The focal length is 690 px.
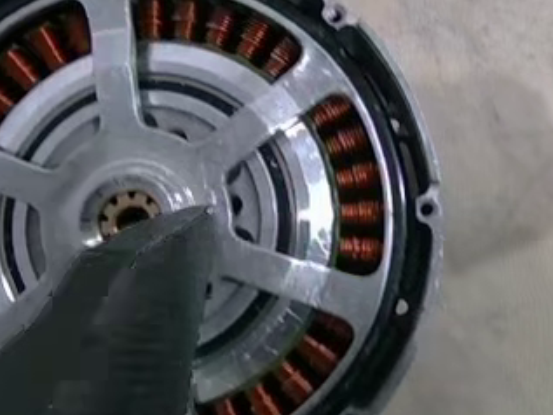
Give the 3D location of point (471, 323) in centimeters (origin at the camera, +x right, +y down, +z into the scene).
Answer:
(3.6, 2.2, 12.5)

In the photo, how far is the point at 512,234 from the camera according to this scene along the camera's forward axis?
126 mm

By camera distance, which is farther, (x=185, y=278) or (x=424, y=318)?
(x=424, y=318)

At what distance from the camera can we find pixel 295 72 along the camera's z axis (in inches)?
4.73

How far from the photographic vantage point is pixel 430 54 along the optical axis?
13.1cm

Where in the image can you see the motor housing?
(143, 208)

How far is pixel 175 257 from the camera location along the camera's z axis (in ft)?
0.312

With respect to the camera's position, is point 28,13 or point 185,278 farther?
point 28,13

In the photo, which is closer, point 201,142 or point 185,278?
point 185,278

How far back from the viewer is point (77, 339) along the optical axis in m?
0.070

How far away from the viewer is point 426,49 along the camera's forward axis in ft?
0.429

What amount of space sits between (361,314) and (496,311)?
0.028m

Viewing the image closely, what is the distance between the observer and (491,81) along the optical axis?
0.129m

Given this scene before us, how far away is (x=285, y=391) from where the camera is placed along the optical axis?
0.391 feet

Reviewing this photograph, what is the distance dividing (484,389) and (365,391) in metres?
0.023

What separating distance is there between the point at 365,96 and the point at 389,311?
38 millimetres

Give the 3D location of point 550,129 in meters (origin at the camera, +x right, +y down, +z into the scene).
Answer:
(0.053, -0.015, 0.126)

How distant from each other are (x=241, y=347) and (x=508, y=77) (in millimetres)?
71
